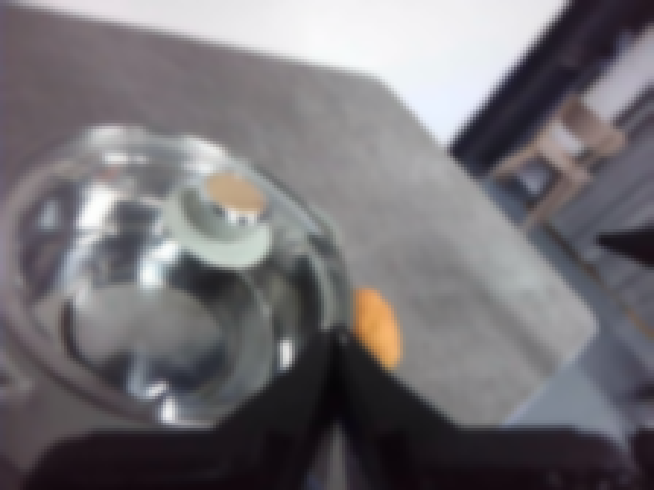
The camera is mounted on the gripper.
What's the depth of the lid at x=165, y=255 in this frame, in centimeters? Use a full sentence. Along the camera's viewing axis, the lid at x=165, y=255 is 41.2 centimetres out.
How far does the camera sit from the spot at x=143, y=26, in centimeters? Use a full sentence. The camera sees the spot at x=143, y=26 at a depth of 75.2 centimetres.
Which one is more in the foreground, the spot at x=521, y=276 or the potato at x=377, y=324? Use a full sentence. Between the potato at x=377, y=324 and the spot at x=521, y=276, the nearer to the camera turns out to be the potato at x=377, y=324.
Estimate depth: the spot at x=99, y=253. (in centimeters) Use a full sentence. The photo places the spot at x=99, y=253 at a depth of 37.0 centimetres.
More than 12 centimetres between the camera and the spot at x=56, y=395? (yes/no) Yes
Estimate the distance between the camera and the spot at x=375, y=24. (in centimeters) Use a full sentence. The camera depth at the spot at x=375, y=24 is 106.7 centimetres.
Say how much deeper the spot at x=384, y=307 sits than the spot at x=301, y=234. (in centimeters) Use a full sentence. How much farther the spot at x=384, y=307 is than the spot at x=301, y=234 from the camera: 10.1 centimetres.
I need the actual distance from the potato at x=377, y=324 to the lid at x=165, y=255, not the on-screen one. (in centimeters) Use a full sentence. From the potato at x=377, y=324 to the lid at x=165, y=255 it is 22.2 centimetres.
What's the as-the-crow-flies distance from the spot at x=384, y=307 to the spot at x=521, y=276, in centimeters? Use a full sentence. The real-world distance between the spot at x=384, y=307 and the spot at x=521, y=276 is approximately 45.0 centimetres.
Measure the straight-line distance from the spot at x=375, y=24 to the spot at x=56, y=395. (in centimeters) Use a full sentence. The Euclidean distance from the spot at x=375, y=24 to the spot at x=56, y=395 measures 104.5 centimetres.
